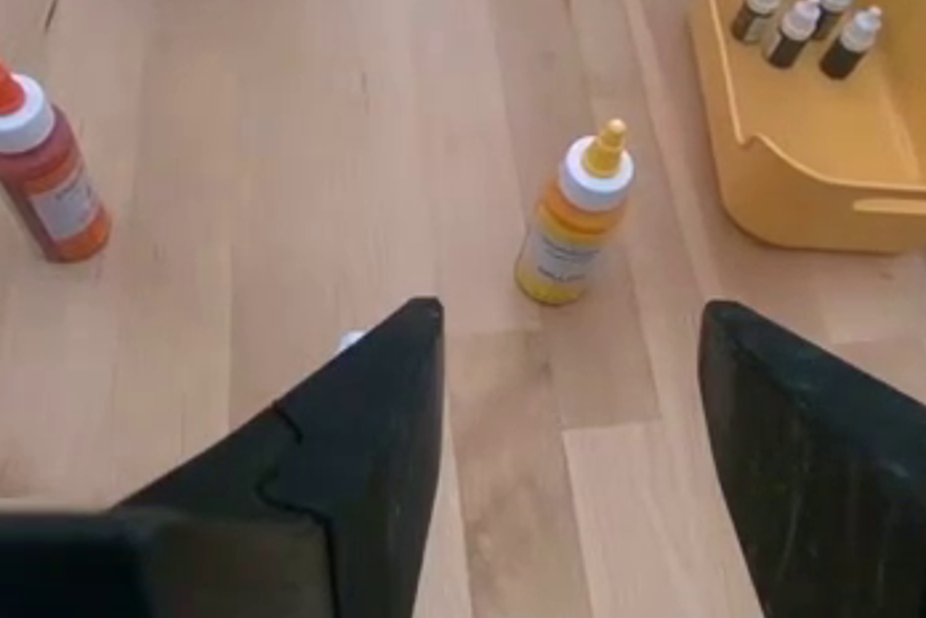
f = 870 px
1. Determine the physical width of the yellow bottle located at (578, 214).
0.03 m
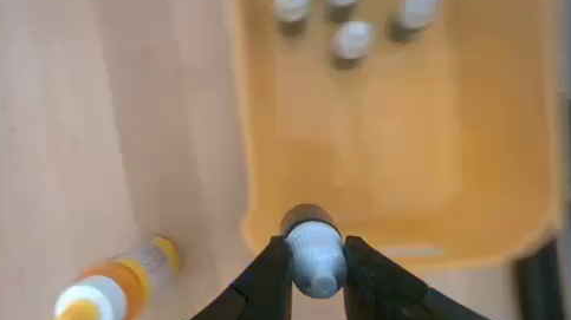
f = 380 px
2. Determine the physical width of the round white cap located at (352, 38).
0.02 m
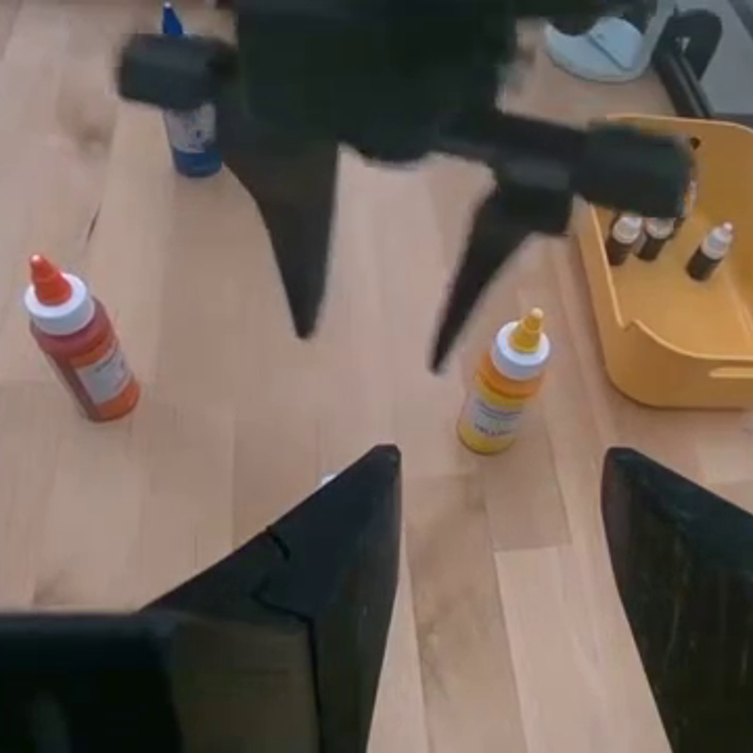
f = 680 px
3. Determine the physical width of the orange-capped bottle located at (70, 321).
0.03 m
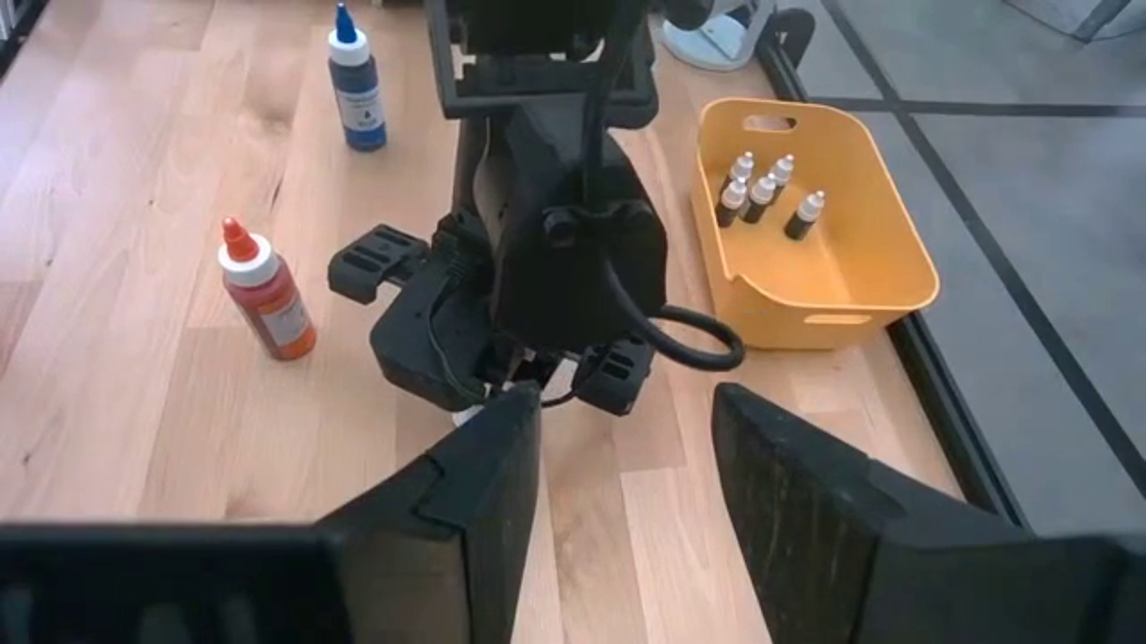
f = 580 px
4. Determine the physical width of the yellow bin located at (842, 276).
0.15 m
